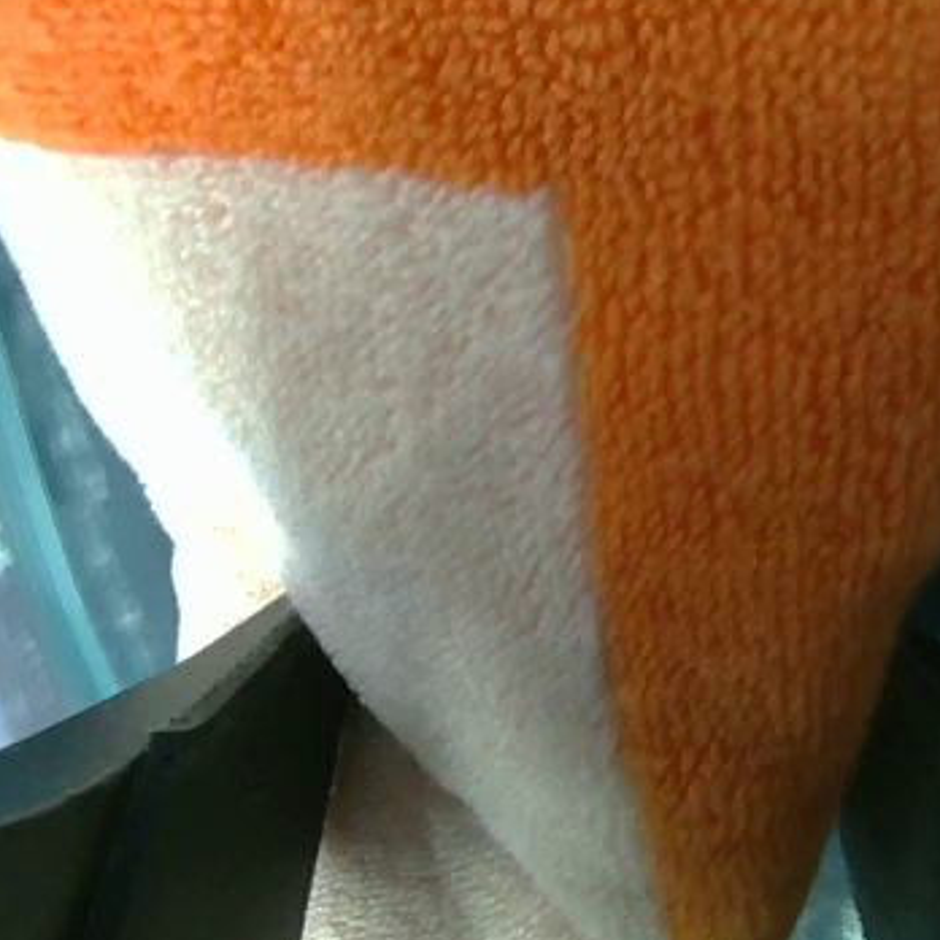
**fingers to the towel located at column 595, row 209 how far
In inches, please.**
Approximately 3.0 inches

